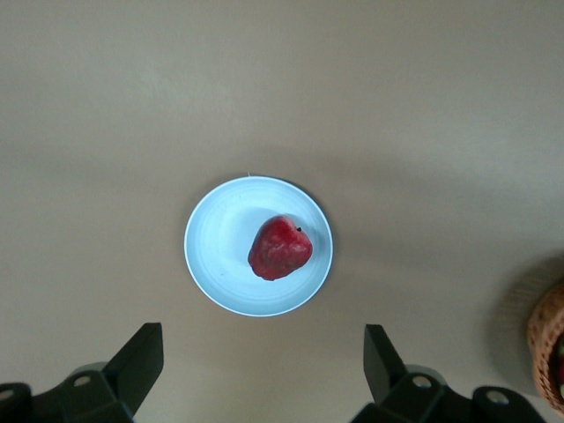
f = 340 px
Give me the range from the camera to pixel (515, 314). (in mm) 503 mm
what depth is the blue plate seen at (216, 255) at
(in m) 0.482 m
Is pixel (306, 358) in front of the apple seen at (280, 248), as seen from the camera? no
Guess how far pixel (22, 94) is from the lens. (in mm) 434 mm
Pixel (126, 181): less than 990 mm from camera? yes
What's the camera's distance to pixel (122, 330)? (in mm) 519 mm
